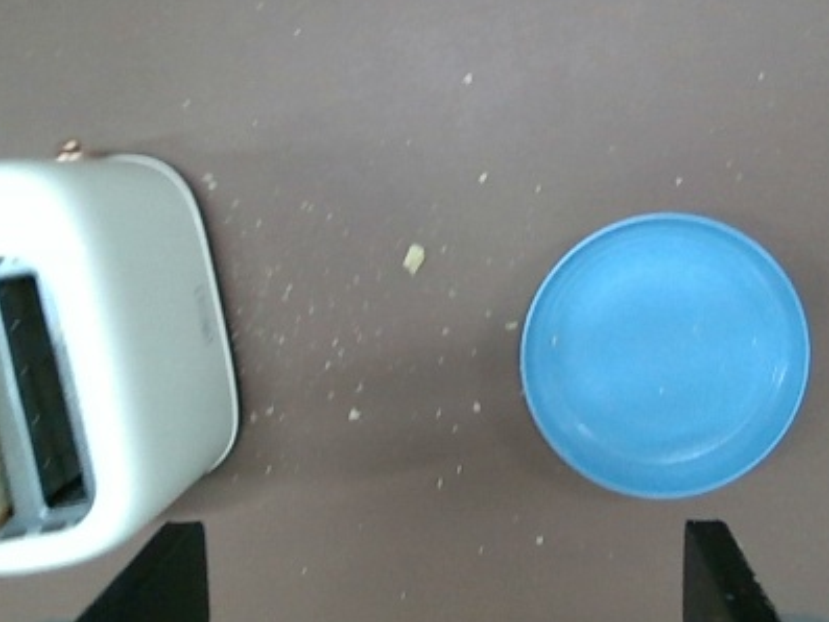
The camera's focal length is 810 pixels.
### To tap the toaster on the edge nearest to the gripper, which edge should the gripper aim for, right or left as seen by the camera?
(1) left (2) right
(2) right

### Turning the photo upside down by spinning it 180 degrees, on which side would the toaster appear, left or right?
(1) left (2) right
(2) right

